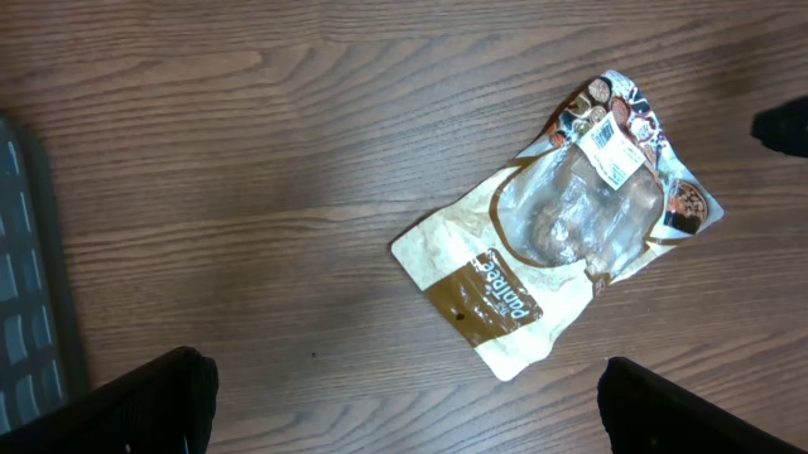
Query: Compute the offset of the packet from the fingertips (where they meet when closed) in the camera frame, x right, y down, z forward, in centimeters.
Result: (14.9, -5.3, 22.6)
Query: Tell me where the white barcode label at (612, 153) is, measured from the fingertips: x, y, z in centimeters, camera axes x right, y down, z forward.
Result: (16.4, -9.2, 22.6)
